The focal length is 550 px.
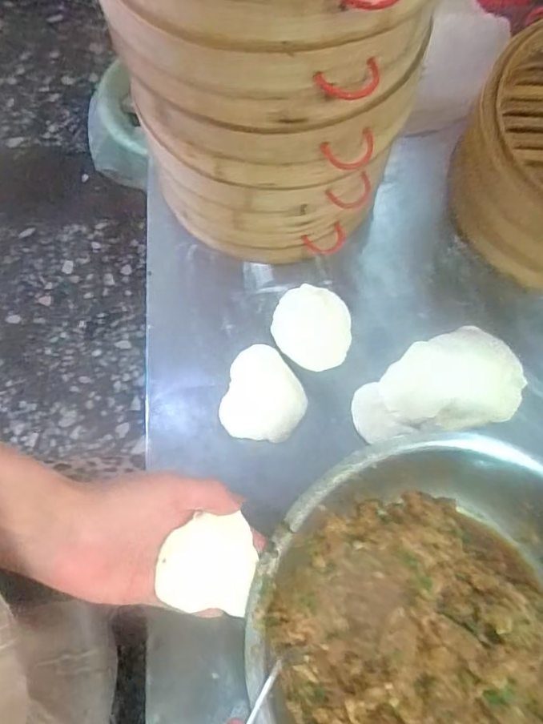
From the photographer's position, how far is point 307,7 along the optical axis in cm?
26.8

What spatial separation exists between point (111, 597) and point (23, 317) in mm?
1233

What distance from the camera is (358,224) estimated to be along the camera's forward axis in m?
0.527

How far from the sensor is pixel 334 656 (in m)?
0.402

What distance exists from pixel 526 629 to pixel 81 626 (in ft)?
1.004

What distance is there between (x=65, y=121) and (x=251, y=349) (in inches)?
54.32

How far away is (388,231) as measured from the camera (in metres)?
0.539

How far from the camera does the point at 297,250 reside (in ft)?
1.661

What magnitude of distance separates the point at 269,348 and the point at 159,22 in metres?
0.272

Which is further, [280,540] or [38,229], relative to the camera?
[38,229]

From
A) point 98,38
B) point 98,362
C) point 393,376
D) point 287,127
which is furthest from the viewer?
point 98,38

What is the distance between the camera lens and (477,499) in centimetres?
43.4

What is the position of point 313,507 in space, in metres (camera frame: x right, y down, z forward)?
(0.029, 0.100, 0.379)

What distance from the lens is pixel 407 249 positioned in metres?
0.534

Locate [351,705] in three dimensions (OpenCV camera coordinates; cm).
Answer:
(5.4, 23.2, 37.2)

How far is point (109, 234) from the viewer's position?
4.779ft

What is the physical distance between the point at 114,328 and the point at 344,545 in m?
1.076

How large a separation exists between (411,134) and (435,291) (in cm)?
17.6

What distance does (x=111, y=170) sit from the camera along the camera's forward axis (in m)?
1.270

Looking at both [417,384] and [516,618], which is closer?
[516,618]

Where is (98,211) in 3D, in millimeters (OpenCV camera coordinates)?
(-463, -403, 1475)

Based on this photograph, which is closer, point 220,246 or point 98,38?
point 220,246

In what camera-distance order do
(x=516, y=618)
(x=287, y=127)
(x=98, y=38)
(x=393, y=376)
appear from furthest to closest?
(x=98, y=38)
(x=393, y=376)
(x=516, y=618)
(x=287, y=127)
